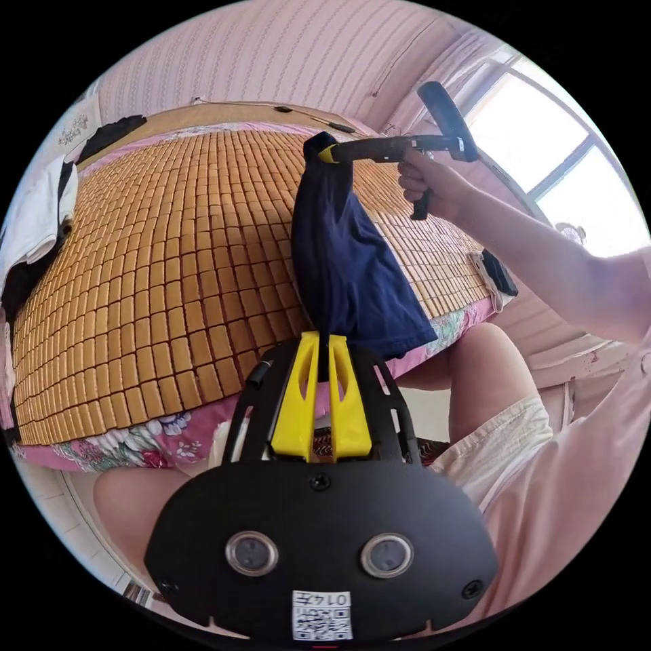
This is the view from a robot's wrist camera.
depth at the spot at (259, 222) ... 26 cm
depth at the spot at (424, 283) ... 35 cm
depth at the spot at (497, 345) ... 31 cm
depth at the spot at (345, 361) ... 10 cm
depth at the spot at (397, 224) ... 40 cm
